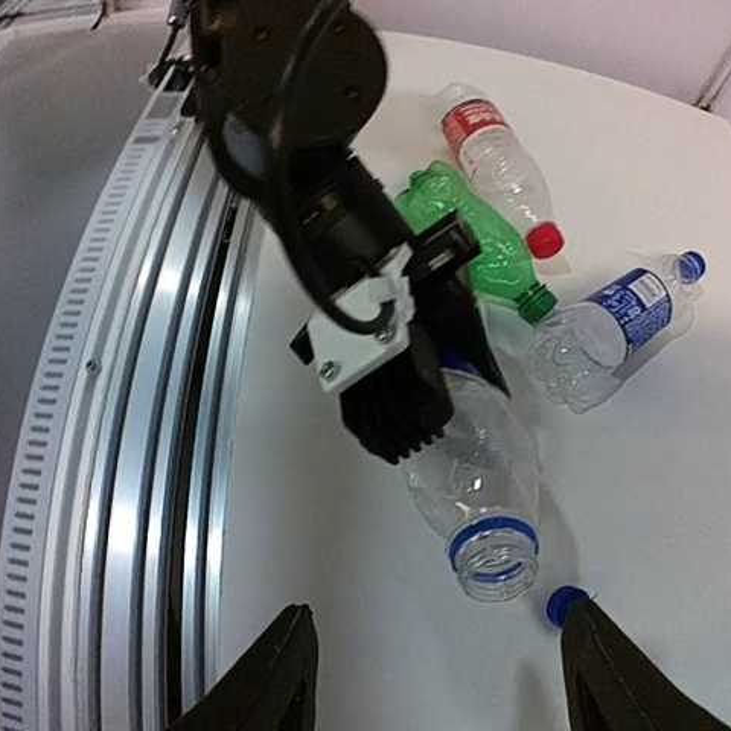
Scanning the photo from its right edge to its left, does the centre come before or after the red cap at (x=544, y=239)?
after
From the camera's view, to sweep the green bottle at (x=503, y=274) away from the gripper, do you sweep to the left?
no
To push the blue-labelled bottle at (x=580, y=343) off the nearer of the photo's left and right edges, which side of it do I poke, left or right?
left
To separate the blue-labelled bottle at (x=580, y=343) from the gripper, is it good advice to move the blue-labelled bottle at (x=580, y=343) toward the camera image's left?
no
